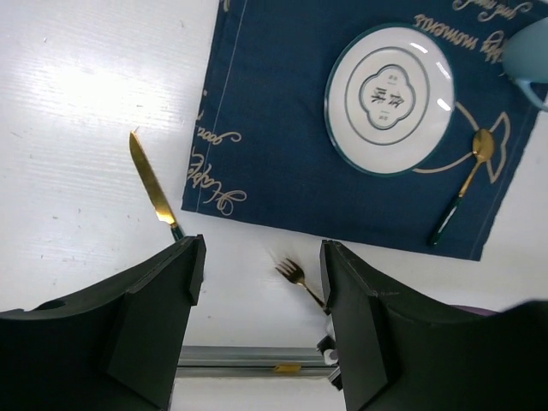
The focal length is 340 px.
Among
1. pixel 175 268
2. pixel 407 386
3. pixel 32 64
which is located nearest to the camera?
pixel 407 386

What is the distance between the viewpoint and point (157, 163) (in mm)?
382

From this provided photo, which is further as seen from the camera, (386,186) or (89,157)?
(386,186)

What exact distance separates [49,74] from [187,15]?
0.499ft

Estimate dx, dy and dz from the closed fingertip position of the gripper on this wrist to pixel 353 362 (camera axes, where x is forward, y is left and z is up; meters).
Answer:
(-0.051, -0.029, -0.029)

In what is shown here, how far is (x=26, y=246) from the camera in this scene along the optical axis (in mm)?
372

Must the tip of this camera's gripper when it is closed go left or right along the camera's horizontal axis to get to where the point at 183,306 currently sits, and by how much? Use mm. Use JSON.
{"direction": "left", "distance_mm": 29}

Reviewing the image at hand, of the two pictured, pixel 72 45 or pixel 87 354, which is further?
pixel 72 45

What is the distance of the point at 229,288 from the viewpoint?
1.457 feet

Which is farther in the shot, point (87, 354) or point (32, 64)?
point (32, 64)

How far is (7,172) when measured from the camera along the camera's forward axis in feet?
1.14

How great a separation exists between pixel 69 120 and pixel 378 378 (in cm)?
38.6

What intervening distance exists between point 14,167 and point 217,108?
0.730 feet

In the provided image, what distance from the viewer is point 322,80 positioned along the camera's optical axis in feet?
1.30

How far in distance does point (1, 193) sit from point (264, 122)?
0.29 m

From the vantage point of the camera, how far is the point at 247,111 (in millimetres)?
386

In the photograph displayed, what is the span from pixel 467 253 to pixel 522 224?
0.11 metres

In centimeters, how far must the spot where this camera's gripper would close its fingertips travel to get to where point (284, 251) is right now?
30.2

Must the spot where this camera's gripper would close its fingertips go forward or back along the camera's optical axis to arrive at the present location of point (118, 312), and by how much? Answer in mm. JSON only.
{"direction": "back", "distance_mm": 72}

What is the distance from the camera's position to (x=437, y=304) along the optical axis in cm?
7.9

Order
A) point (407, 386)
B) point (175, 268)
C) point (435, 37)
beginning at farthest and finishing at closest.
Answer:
point (435, 37) > point (175, 268) > point (407, 386)

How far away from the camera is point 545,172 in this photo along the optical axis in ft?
1.70

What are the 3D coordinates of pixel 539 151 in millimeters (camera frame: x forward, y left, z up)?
(505, -402, 86)

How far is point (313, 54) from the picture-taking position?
387mm

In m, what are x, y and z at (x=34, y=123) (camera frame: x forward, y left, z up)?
(0.343, 0.247, 0.088)

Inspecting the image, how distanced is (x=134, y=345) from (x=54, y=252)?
366 mm

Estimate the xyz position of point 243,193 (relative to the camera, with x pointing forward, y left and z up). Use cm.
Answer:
(41.1, 3.7, 1.9)
